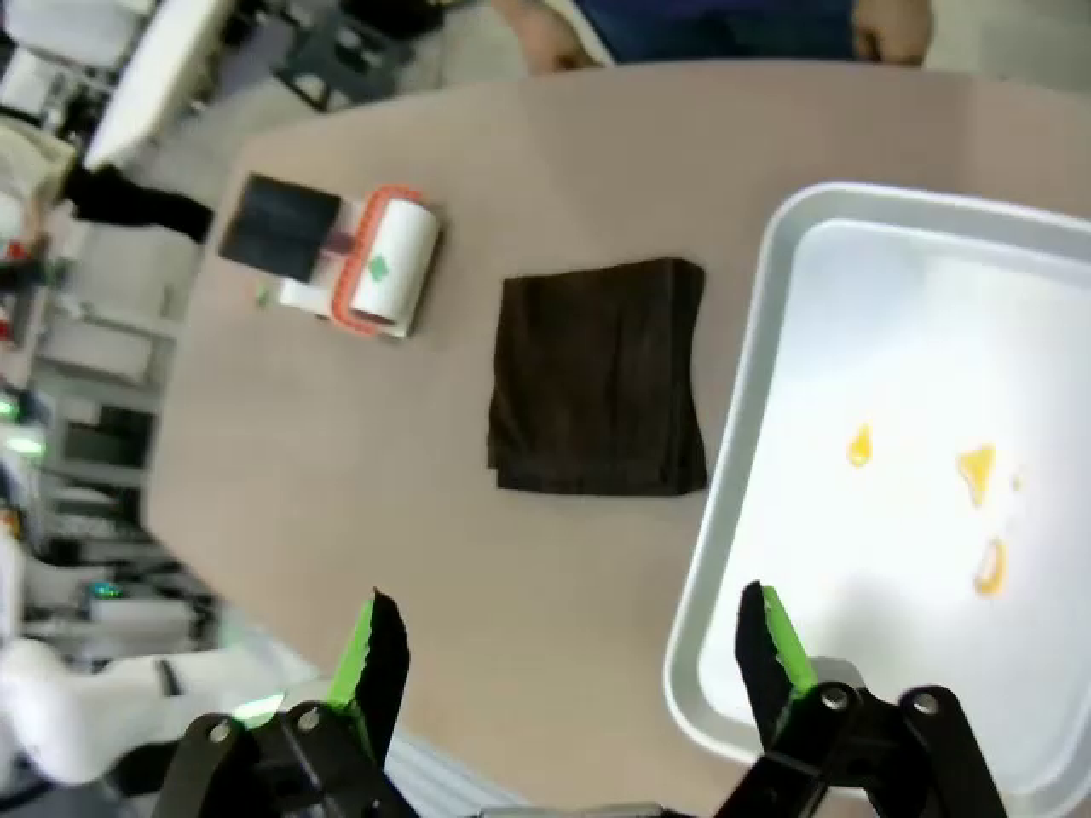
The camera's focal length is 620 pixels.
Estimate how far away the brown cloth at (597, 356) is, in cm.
45.0
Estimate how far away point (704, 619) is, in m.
0.364
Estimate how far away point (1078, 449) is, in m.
0.269
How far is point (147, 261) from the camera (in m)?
2.639
